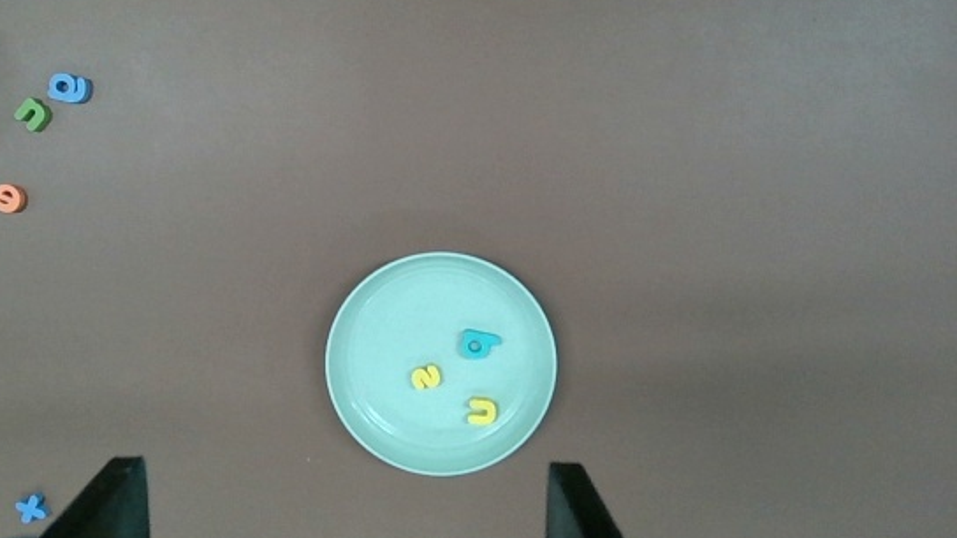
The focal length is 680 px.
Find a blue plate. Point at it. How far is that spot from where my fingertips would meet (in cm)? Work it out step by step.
Where the fingertips would meet: at (353, 477), depth ~ 16.4 cm
Blue plate: at (451, 313), depth ~ 60.1 cm
Ahead = object depth - fingertip depth = 60.1 - 16.4 = 43.7 cm
Right of the fingertips ~ 5.7 cm
Down from the fingertips ~ 1.4 cm
Straight-line distance = sqrt(ahead**2 + right**2 + down**2) = sqrt(43.7**2 + 5.7**2 + 1.4**2) = 44.1 cm
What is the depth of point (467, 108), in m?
0.584
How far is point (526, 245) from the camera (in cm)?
59.4
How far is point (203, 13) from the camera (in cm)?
58.9
